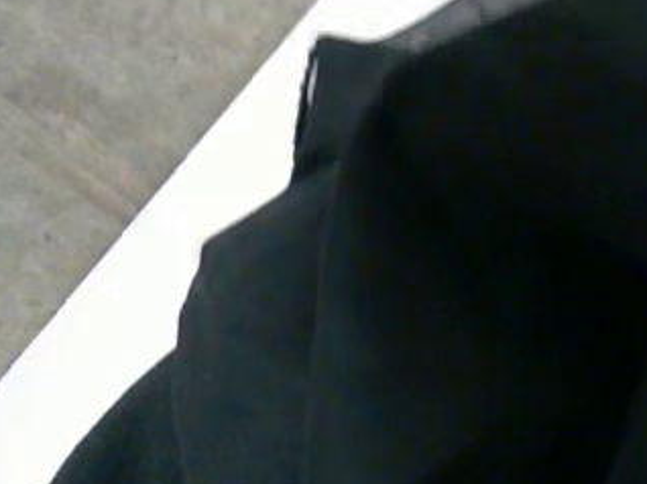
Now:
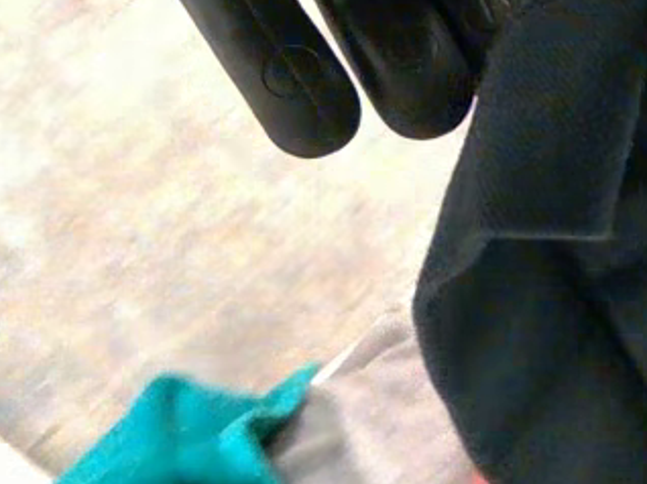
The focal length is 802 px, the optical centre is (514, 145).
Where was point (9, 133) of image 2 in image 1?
out of view
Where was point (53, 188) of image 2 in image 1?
out of view
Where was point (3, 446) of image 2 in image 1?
out of view
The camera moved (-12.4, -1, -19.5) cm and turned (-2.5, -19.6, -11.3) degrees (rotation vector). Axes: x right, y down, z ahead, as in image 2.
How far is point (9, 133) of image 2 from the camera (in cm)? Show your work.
Match in image 1: out of view, so can't triangulate
Depth ~ 65.4 cm
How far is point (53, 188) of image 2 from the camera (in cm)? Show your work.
Match in image 1: out of view, so can't triangulate
Depth ~ 67.3 cm
